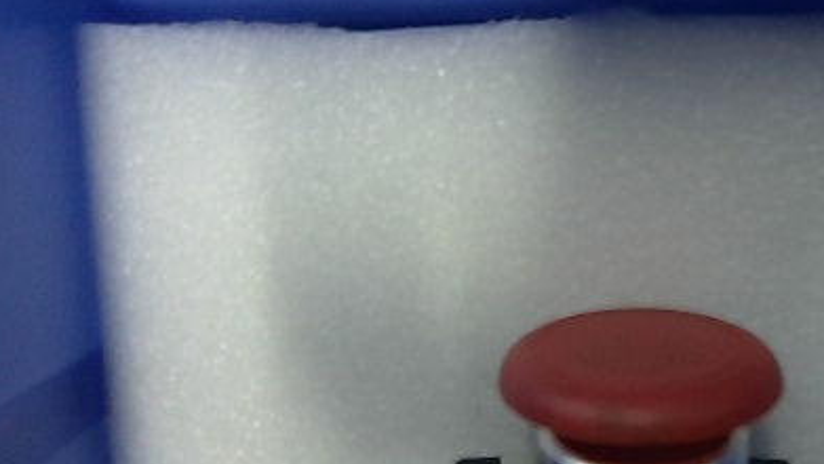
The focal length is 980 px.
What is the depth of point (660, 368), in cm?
13.8
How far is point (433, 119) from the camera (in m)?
0.154
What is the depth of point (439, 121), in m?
0.154
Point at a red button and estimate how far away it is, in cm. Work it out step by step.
Position in the image: (641, 380)
Edge pixels: (500, 378), (780, 392)
Apparent span = √((780 − 500)² + (392 − 378)²) = 280 px
Physical span ≈ 4.0 cm
Depth = focal length × physical span ÷ apparent span = 980 × 4.0 ÷ 280 = 14.0 cm
